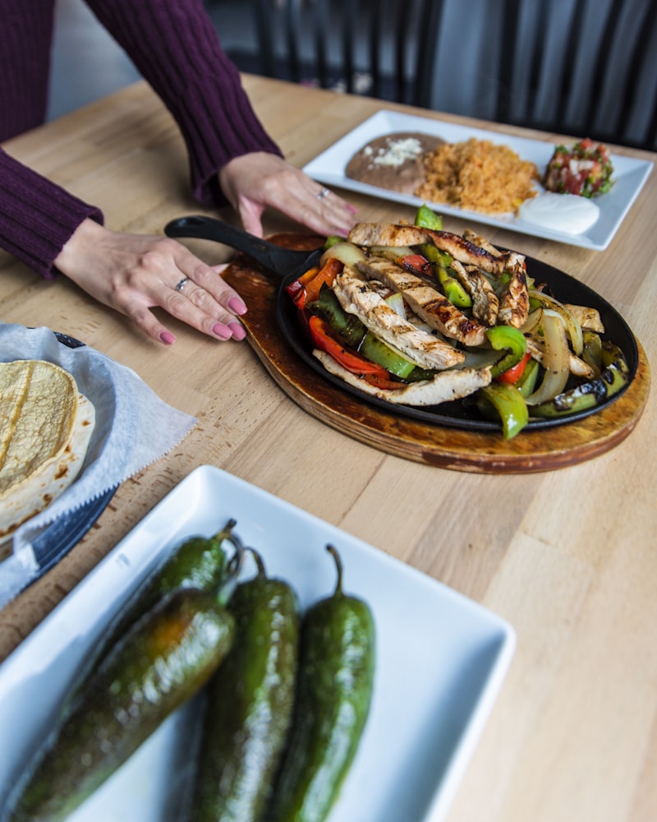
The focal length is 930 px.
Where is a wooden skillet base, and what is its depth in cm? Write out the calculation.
Pixel: (420, 431)
Opposite edges: (250, 339), (611, 448)
Span in the image = sqrt((611 - 250)^2 + (448 - 339)^2) = 377 px
Physical span: about 22.7 cm
Depth = focal length * physical span / span in the image = 930 * 22.7 / 377 = 56.0 cm
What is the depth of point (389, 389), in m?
0.574
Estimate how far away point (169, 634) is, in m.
0.416
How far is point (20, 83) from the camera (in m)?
0.896
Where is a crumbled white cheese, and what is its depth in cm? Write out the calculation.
Pixel: (398, 152)
Opposite edges: (372, 161), (420, 144)
Span in the image = sqrt((420 - 372)^2 + (161 - 144)^2) = 51 px
Physical span: about 4.4 cm
Depth = focal length * physical span / span in the image = 930 * 4.4 / 51 = 80.2 cm
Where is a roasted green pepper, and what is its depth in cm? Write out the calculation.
Pixel: (178, 575)
Opposite edges: (88, 661), (236, 537)
Span in the image = sqrt((236 - 88)^2 + (661 - 537)^2) = 193 px
Physical span: about 9.4 cm
Depth = focal length * physical span / span in the image = 930 * 9.4 / 193 = 45.3 cm
